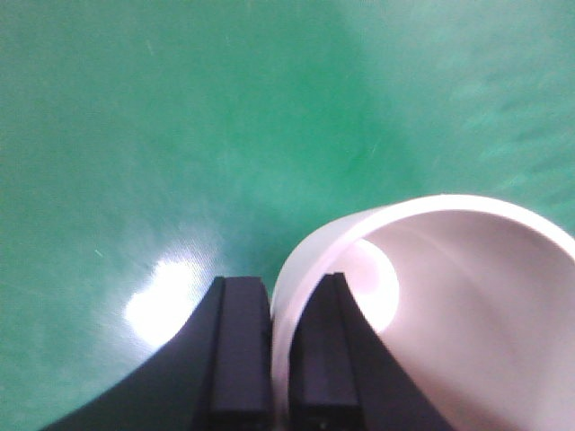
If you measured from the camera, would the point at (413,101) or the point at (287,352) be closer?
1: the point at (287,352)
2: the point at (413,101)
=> 1: the point at (287,352)
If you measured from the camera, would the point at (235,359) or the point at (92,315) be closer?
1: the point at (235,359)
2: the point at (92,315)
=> 1: the point at (235,359)
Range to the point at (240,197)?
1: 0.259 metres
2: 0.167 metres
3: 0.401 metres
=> 1: 0.259 metres
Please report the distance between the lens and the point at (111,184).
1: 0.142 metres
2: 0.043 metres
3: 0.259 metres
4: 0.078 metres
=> 3: 0.259 metres
